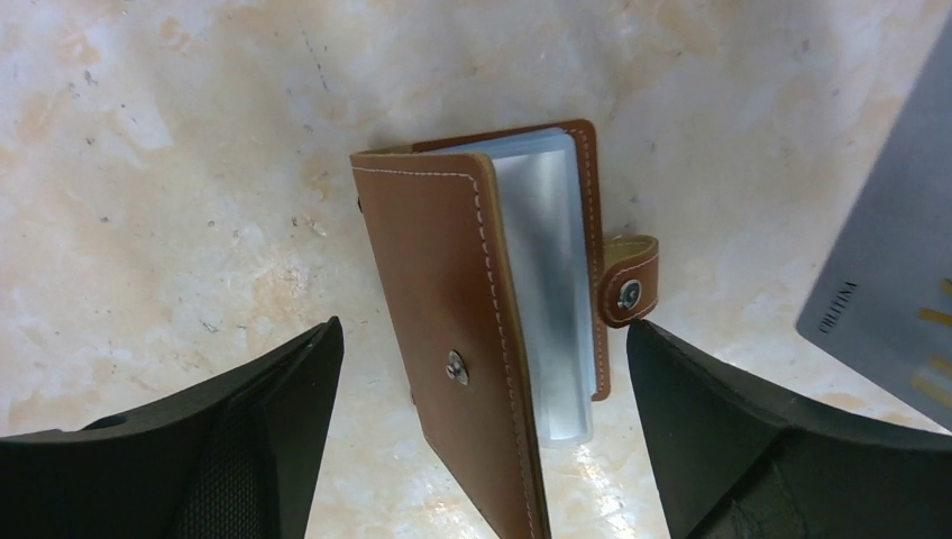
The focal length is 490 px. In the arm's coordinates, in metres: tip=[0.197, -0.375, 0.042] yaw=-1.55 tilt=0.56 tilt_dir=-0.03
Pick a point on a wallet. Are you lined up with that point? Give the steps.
Wallet: pixel (457, 266)
Where the gripper would land: (484, 332)
Offset right in the picture ≈ -0.007 m
Offset up in the picture ≈ 0.031 m
Picture right, in the arm's axes = (cos(yaw), sin(yaw)) = (cos(-1.55), sin(-1.55)) = (0.021, -1.000)
Picture up, in the arm's axes = (-sin(yaw), cos(yaw)) = (1.000, 0.021)
Move = offset right × picture right + offset up × picture up = -0.007 × (0.021, -1.000) + 0.031 × (1.000, 0.021) = (0.031, 0.008) m
New position = tip + move = (0.197, -0.375) + (0.031, 0.008) = (0.228, -0.367) m
Distance to move = √(0.031² + 0.008²) = 0.032 m
Lined up (within 0.02 m)? 0.032 ≥ 0.02, so no
